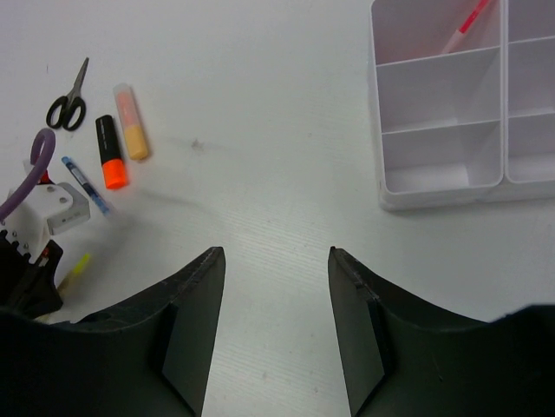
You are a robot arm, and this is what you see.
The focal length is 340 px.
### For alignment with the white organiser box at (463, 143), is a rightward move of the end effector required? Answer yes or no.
Yes.

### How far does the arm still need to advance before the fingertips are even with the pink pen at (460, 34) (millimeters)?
217 mm.

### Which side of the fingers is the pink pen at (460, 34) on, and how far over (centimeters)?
Right: 15.5 cm.

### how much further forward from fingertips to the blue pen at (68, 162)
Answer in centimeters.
25.9 cm.

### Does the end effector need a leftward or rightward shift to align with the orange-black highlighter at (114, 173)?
Left.

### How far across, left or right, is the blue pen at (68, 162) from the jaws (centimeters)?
Left: 27.9 cm.

